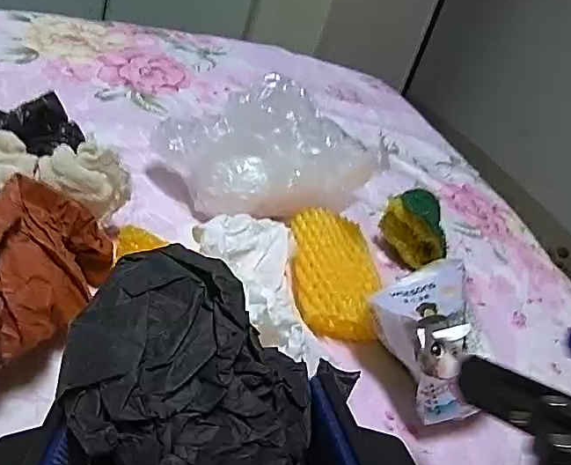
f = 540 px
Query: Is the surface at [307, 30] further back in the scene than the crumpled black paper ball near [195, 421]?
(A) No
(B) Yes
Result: B
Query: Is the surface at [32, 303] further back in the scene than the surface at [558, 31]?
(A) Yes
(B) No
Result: B
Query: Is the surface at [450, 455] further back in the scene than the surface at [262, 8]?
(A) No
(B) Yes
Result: A
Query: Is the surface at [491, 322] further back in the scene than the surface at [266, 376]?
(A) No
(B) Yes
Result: B
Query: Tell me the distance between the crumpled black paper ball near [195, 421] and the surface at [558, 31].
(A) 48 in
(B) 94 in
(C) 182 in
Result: B
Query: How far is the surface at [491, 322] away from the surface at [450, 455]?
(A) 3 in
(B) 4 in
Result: B
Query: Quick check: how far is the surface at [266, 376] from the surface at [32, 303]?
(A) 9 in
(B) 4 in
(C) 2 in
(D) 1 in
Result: B
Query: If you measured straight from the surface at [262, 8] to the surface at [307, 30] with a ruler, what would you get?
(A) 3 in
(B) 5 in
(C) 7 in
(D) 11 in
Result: C
